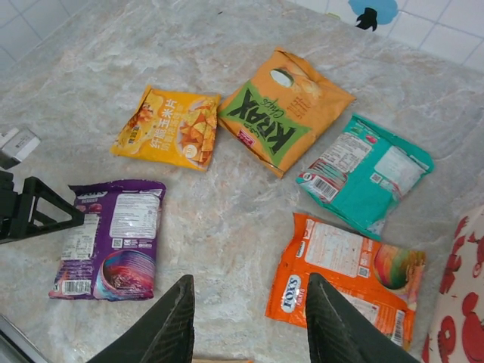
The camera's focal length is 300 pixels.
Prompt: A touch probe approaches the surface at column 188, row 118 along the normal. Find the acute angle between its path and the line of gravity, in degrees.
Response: 14

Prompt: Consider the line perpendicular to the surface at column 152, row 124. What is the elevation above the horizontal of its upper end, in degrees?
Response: 80

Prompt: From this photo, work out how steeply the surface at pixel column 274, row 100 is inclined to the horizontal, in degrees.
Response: 27

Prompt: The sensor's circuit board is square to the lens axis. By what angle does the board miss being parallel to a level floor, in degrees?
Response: 24

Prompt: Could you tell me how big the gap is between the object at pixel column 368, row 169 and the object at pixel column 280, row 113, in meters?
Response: 0.015

